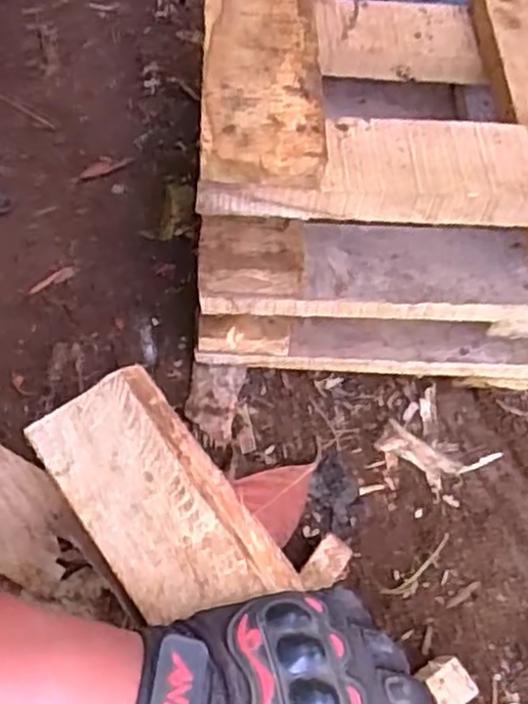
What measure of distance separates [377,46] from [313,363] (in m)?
0.214

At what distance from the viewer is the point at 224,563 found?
404 mm

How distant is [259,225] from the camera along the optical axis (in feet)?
1.542

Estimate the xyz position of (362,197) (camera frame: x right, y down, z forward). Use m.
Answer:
(0.050, -0.077, 0.408)

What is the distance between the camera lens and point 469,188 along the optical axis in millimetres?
408

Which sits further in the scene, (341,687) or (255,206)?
(255,206)

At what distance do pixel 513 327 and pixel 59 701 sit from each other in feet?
1.123

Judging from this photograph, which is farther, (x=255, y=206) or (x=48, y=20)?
(x=48, y=20)

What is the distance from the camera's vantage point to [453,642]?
0.488m

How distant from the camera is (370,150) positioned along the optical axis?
422 mm

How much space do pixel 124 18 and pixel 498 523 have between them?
0.511m

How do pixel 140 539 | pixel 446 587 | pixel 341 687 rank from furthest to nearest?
1. pixel 446 587
2. pixel 140 539
3. pixel 341 687

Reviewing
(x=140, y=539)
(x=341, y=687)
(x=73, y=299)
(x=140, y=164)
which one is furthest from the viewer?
(x=140, y=164)

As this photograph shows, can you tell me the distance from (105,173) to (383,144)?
261 millimetres

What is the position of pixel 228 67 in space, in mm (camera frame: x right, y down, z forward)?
(-19, -144, 415)

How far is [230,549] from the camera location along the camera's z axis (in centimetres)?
40.8

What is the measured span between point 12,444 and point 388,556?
26.2 centimetres

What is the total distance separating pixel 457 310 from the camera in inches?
18.66

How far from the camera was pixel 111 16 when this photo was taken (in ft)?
2.242

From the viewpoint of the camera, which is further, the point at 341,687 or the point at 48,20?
the point at 48,20

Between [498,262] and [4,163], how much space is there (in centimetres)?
36.1

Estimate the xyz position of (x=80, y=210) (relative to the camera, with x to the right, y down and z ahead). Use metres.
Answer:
(-0.138, -0.104, 0.589)

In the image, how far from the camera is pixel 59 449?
1.390ft
